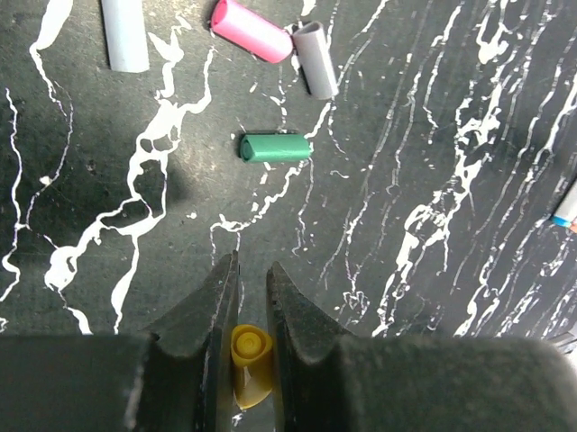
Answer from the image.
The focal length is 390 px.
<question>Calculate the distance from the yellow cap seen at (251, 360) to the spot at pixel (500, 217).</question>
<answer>31.0 centimeters.</answer>
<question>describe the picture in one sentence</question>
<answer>A dark two-fingered gripper is over a black surface with white marble-like veins, with several small colored cylindrical pieces scattered on it.</answer>
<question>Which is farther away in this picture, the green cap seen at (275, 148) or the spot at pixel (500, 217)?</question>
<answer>The spot at pixel (500, 217).</answer>
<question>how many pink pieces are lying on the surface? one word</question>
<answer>One</answer>
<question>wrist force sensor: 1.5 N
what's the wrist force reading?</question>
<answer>1.5 N</answer>
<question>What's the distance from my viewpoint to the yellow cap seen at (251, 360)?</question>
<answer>9.9 centimeters.</answer>
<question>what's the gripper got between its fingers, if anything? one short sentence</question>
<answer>A small yellow cap-like piece is between the gripper's fingers.</answer>
